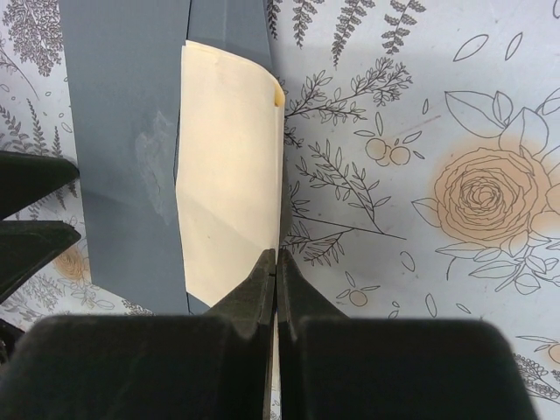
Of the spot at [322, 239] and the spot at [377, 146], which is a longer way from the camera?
The spot at [322, 239].

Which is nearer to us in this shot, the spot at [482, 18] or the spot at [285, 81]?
The spot at [482, 18].

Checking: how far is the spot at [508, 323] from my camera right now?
0.151 meters.

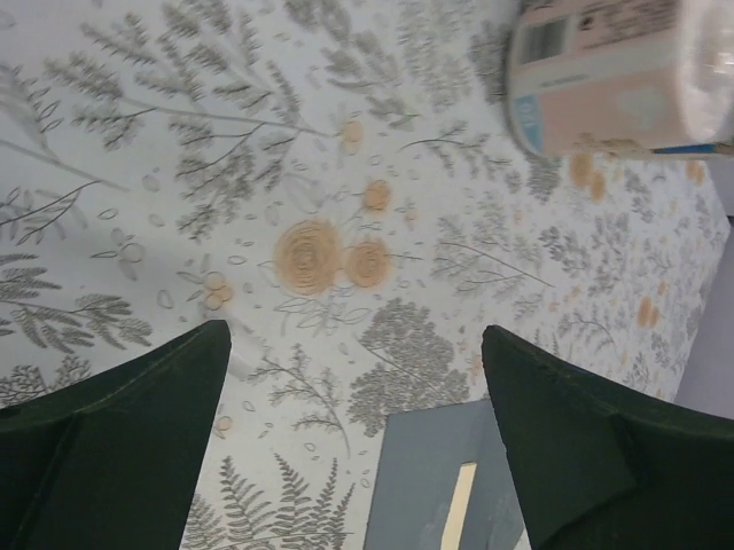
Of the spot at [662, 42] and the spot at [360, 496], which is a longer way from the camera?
The spot at [360, 496].

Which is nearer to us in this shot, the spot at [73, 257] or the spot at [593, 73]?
The spot at [73, 257].

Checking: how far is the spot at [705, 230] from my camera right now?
0.653 meters.

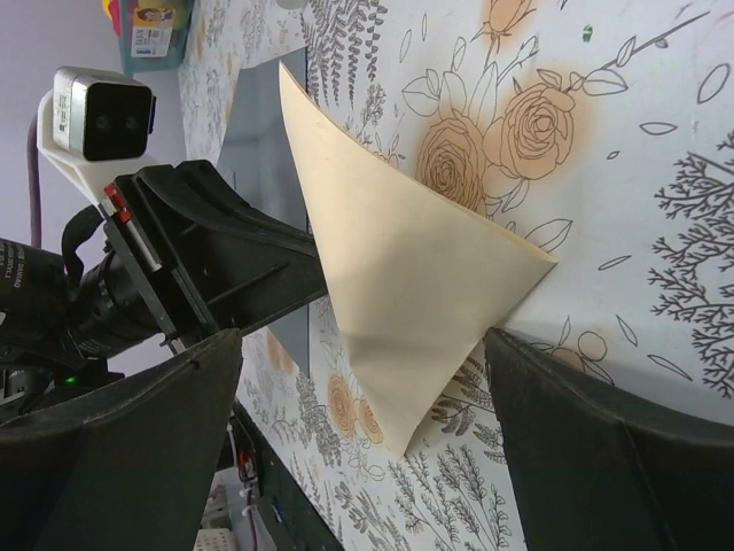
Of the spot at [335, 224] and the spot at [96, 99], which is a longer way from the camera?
The spot at [96, 99].

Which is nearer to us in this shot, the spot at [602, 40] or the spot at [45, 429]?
The spot at [45, 429].

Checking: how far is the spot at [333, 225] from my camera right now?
0.149 meters.

